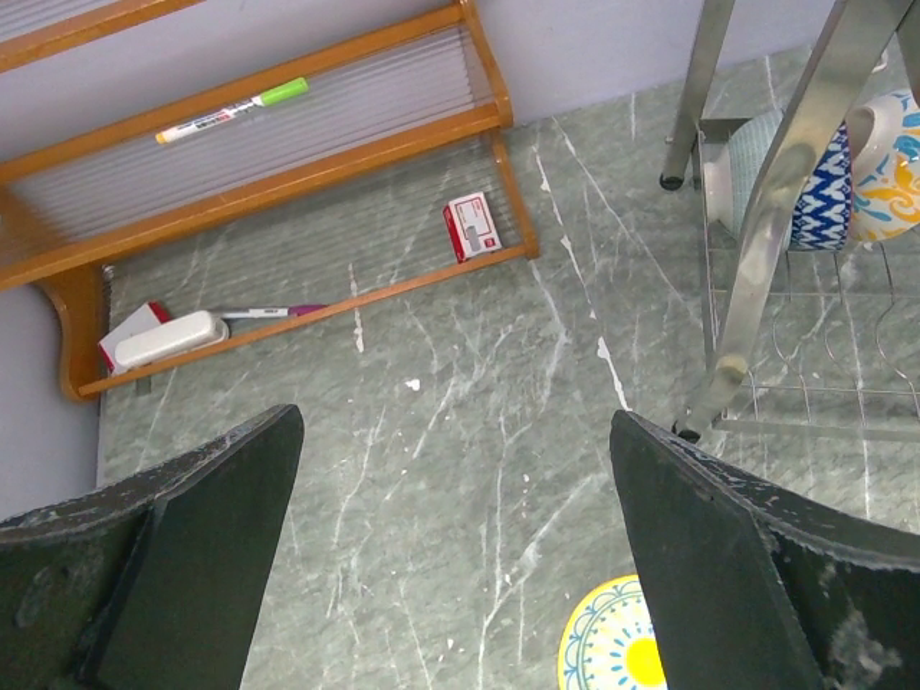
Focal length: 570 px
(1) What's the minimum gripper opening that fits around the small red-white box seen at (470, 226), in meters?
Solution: To fit around the small red-white box seen at (470, 226), the fingers should spread 0.046m.
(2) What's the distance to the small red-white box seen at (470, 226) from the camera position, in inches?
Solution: Relative to the camera, the small red-white box seen at (470, 226) sits at a depth of 22.1in.
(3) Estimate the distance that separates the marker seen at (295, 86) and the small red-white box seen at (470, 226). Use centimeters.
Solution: The 3D distance between the marker seen at (295, 86) and the small red-white box seen at (470, 226) comes to 20.1cm.
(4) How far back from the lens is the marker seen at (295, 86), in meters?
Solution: The depth of the marker seen at (295, 86) is 0.488m.
